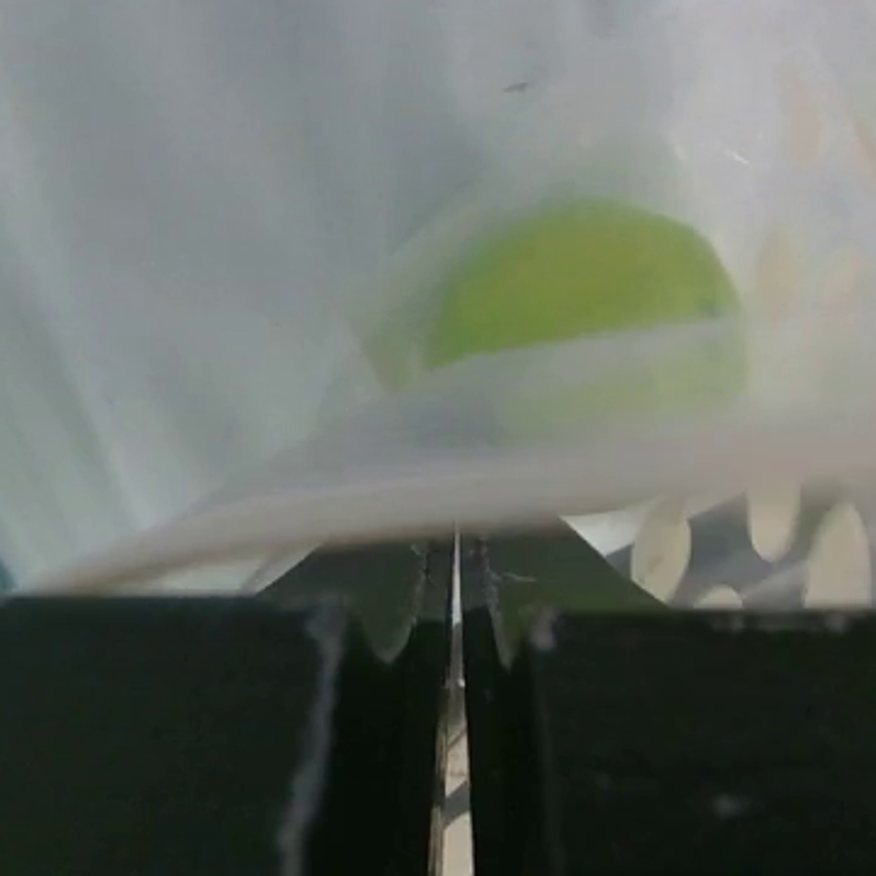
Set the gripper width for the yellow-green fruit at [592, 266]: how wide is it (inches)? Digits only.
1.6
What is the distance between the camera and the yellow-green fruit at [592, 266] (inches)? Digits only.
11.5
